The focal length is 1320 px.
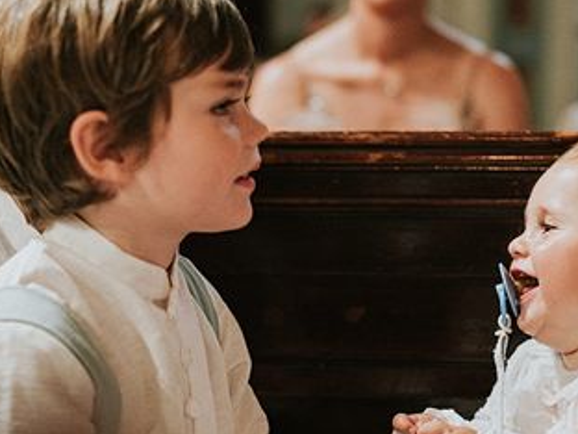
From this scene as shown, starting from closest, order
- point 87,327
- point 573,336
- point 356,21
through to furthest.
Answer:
point 87,327, point 573,336, point 356,21

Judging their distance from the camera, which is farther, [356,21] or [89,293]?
[356,21]

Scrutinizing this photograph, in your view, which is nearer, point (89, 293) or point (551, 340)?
point (89, 293)

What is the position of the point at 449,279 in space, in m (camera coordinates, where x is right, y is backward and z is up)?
(0.22, -1.77, -0.08)

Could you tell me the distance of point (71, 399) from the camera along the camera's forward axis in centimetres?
125

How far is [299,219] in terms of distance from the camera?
178 centimetres

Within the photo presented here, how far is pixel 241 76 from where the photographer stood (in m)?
1.40

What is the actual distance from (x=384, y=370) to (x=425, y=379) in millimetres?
57

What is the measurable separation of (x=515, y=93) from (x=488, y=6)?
3.98m

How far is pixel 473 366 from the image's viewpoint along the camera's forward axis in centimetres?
177

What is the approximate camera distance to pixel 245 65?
55.5 inches

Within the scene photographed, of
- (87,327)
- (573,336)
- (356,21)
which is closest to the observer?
(87,327)

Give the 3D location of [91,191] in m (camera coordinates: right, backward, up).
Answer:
(-0.21, -1.38, 0.03)

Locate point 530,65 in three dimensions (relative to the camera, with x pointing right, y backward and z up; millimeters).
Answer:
(1386, -7578, 864)

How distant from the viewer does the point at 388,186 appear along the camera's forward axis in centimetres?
176

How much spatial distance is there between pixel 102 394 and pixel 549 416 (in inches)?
22.9

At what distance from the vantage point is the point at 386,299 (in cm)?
179

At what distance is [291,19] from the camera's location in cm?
765

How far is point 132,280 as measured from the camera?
1383 millimetres

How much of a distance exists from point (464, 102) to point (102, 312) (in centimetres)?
220

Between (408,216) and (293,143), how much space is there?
0.60ft

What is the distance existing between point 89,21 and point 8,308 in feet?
0.98

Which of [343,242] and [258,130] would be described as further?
[343,242]
